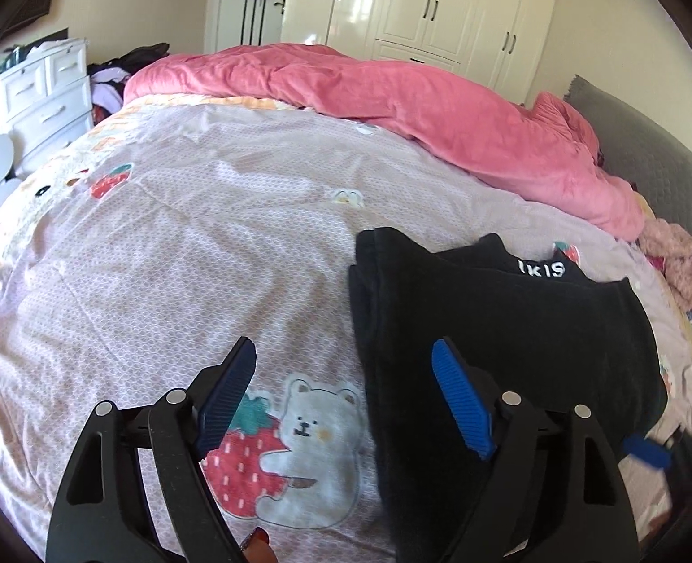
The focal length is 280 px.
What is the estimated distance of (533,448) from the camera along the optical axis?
1.93 inches

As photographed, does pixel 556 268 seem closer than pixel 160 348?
No

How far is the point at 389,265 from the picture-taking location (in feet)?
0.570

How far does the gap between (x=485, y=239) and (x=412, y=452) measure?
0.214 m

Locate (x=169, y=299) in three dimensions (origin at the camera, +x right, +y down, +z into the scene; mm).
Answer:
(-118, 13, 157)

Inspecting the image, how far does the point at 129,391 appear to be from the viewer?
116mm

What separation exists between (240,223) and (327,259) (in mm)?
77

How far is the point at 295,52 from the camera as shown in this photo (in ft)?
1.852

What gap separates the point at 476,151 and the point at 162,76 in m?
0.744

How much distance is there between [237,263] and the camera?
187mm

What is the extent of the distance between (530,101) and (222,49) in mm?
3325

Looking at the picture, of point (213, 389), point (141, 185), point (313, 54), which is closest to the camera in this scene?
point (213, 389)

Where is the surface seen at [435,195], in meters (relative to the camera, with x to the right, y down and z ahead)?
(0.106, -0.101, 0.301)

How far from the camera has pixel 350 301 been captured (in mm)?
185

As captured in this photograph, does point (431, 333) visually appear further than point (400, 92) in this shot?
No

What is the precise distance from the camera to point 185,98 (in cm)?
43.1

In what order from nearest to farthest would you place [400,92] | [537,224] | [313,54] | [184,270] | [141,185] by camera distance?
1. [184,270]
2. [141,185]
3. [537,224]
4. [400,92]
5. [313,54]

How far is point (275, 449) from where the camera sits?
0.398 ft

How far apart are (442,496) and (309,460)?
71 mm

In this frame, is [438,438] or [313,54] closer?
[438,438]

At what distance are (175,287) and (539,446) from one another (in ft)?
0.689

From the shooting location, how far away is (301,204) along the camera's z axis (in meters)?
0.236

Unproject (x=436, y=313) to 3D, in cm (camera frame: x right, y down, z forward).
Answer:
(5.9, 2.1, 17.2)
